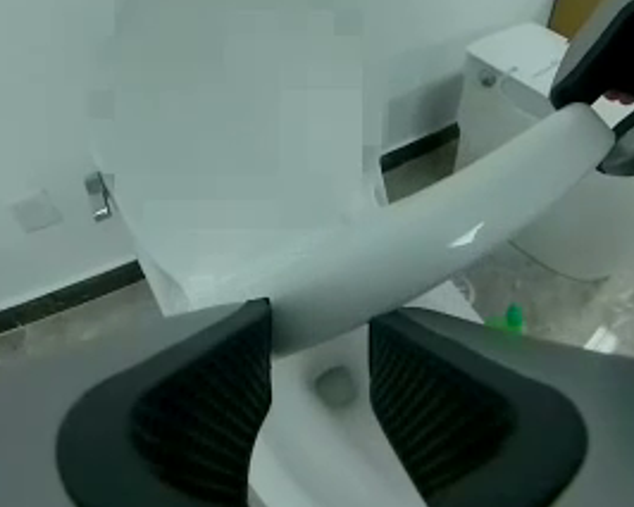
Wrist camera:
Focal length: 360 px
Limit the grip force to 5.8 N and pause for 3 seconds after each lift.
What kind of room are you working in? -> I am in a bathroom with white walls and a grey floor.
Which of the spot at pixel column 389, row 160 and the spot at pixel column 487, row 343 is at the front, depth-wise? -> spot at pixel column 487, row 343
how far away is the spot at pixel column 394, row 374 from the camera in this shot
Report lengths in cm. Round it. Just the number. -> 10
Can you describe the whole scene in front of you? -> My gripper's two dark, ridged fingers are at a raised white toilet seat, with the toilet bowl visible below it. Another gripper is at the far end of the seat on the right. Behind are white walls with dark trim along the bottom, a grey floor, a white fixture and a small green object.
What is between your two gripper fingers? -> The edge of the white toilet seat is between my gripper fingers.
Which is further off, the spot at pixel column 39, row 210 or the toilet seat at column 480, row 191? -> spot at pixel column 39, row 210
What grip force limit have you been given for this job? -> The grip force limit is 5.8 N.
